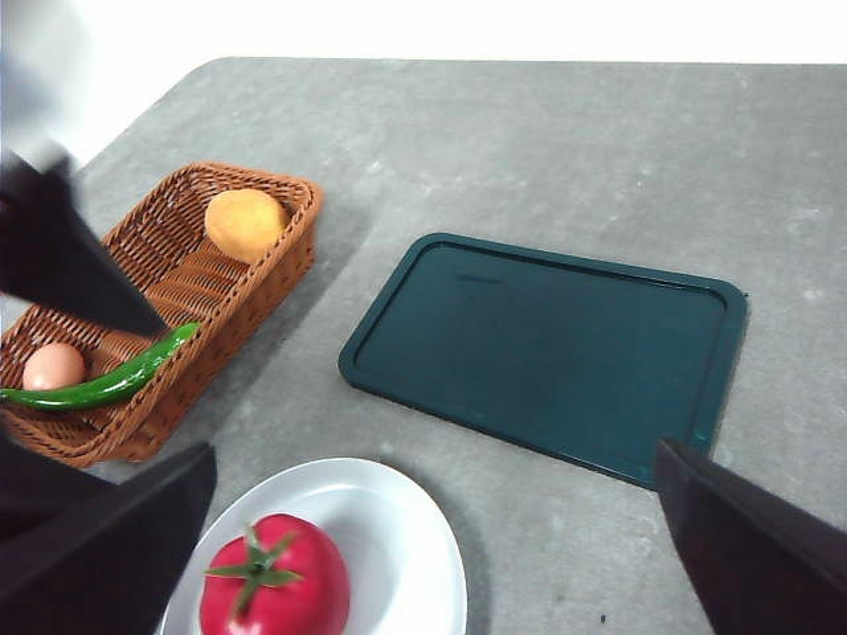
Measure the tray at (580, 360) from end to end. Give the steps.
Physical size ~ 26.9 cm
Opposite edges: (385, 284), (723, 397)
Size in the image = sqrt((723 - 385)**2 + (397 - 284)**2) = 356 px
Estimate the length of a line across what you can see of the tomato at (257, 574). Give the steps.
Physical size ~ 7.2 cm
Opposite edges: (207, 574), (346, 574)
Size in the image = 346 - 207 = 139 px
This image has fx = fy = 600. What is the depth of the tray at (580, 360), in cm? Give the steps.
Depth = focal length * physical size / size in the image = 600 * 26.9 / 356 = 45.3 cm
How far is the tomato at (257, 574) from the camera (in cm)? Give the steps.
Depth = focal length * physical size / size in the image = 600 * 7.2 / 139 = 31.1 cm
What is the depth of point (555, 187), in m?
0.543
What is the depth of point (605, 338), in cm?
42.3
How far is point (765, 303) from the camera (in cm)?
41.3
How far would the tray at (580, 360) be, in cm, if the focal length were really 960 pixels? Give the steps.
Depth = focal length * physical size / size in the image = 960 * 26.9 / 356 = 72.5 cm
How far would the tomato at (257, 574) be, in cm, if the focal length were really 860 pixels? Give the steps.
Depth = focal length * physical size / size in the image = 860 * 7.2 / 139 = 44.5 cm
